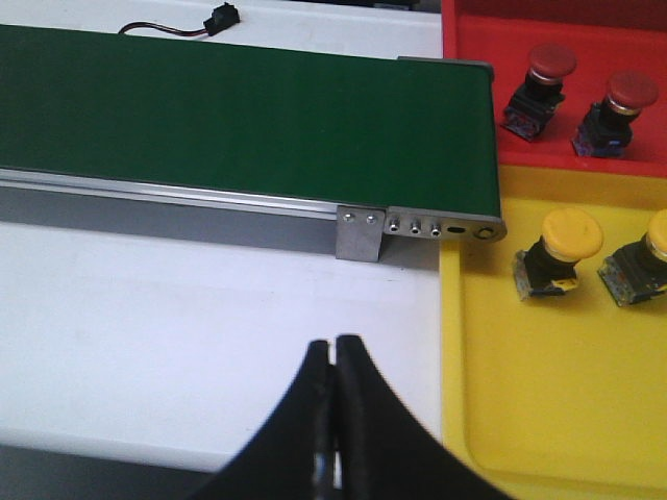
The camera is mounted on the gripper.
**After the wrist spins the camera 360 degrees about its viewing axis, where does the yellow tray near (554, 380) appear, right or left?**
right

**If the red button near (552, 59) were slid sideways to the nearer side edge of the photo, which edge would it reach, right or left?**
right

